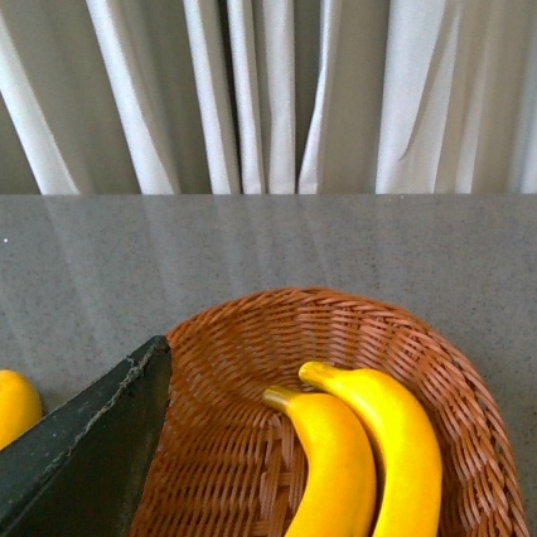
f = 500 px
<question>How far sideways must you move the gripper to be aligned with the wicker basket seen at (227, 474)?</question>
<answer>3.1in to the left</answer>
<question>From fingertips to the long banana seen at (395, 420), what's the distance?</question>
<answer>8.2in</answer>
<question>Along the approach axis, how far is the wicker basket seen at (227, 474) ahead of the jaws?</question>
<answer>4.8in</answer>
